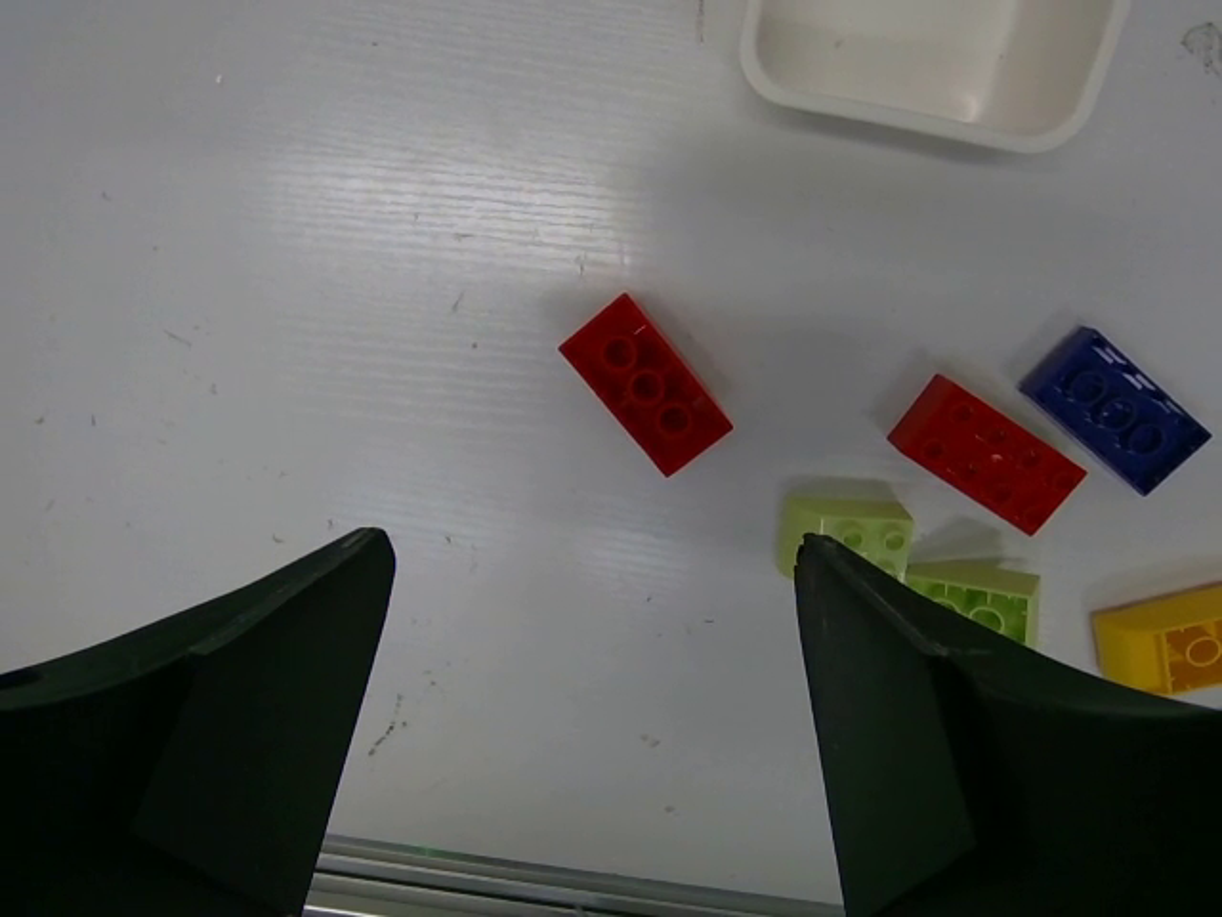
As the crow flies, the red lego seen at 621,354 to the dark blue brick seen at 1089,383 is 17.4cm.
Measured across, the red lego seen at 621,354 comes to 3.1cm.
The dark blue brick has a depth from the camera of 27.6cm.
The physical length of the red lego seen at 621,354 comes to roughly 6.3cm.
